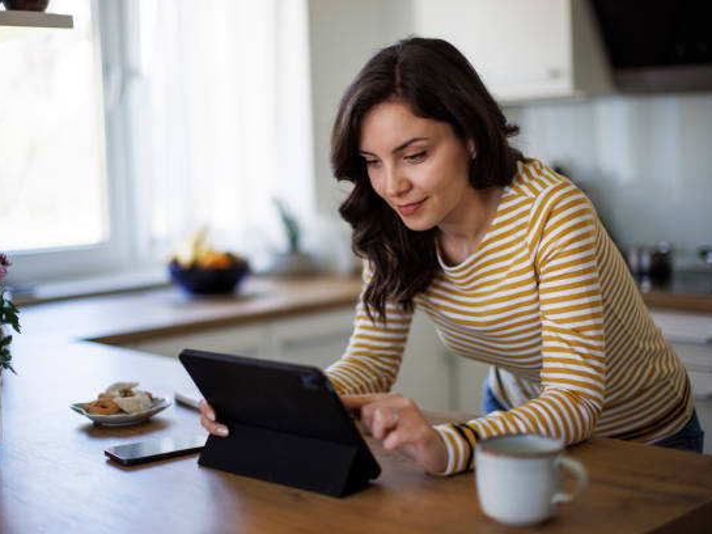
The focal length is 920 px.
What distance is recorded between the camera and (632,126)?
350cm

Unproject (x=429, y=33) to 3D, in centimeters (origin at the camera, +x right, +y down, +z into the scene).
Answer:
(29, -91, 361)

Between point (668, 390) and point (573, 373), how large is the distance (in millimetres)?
448

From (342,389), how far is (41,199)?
2.22 meters

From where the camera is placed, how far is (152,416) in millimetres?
1519

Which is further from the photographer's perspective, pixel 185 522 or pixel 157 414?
pixel 157 414

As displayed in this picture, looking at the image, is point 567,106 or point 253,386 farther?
point 567,106

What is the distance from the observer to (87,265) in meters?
3.54

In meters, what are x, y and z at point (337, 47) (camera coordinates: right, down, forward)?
(-0.08, -0.90, 3.78)

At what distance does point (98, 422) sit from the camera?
147cm

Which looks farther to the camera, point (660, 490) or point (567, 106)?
point (567, 106)

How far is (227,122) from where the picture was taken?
3661 millimetres

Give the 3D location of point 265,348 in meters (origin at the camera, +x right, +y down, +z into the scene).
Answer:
(-0.30, 0.27, 3.00)

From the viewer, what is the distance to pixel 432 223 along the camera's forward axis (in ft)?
4.66

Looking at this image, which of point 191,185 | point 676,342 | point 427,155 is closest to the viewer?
point 427,155

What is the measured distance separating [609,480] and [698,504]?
4.5 inches

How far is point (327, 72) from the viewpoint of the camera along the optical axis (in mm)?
3755

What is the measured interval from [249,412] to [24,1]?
3.13 ft

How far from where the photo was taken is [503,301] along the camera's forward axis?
4.75 ft

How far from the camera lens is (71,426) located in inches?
58.2

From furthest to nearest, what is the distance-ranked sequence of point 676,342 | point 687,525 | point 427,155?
point 676,342 > point 427,155 > point 687,525

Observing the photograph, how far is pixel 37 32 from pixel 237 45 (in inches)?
75.2

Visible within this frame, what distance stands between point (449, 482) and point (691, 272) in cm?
232
